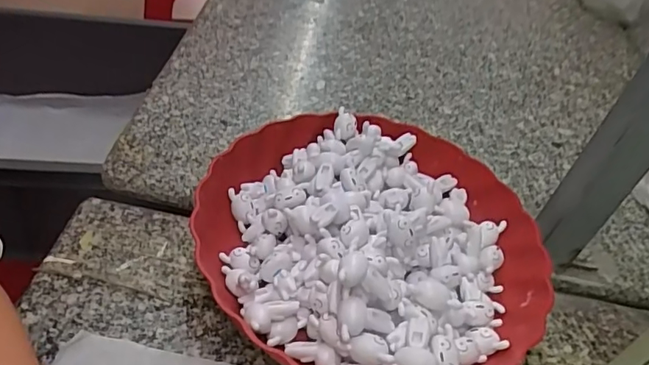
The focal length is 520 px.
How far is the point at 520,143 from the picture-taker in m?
0.575

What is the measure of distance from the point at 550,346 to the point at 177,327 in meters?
0.268

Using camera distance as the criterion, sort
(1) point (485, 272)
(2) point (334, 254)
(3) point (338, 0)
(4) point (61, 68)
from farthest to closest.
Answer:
1. (4) point (61, 68)
2. (3) point (338, 0)
3. (1) point (485, 272)
4. (2) point (334, 254)

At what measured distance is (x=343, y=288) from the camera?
31.8 centimetres

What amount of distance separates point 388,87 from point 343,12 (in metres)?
0.179

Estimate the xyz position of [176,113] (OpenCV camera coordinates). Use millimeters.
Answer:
(-145, -67, 505)

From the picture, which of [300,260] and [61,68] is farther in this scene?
[61,68]

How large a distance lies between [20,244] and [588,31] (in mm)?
857

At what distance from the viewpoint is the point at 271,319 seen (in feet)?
1.068

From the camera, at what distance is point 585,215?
15.66 inches

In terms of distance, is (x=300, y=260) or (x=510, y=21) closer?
(x=300, y=260)

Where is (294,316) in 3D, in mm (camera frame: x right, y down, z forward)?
(-20, 88, 336)

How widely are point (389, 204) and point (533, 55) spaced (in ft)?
1.456

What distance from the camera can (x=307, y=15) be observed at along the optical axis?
0.727 metres

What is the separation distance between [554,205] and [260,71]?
0.334 m

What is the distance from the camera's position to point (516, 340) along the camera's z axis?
0.342 meters

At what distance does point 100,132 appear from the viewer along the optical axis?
0.914 meters

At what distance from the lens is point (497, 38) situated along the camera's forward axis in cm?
75.3

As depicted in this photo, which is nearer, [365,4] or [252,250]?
[252,250]

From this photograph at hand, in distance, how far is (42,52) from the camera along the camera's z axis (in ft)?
2.759

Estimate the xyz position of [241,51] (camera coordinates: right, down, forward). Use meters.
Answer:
(-0.100, -0.154, 0.626)

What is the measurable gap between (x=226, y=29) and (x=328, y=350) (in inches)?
18.19

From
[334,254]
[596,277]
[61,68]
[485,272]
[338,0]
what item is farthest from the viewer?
[61,68]
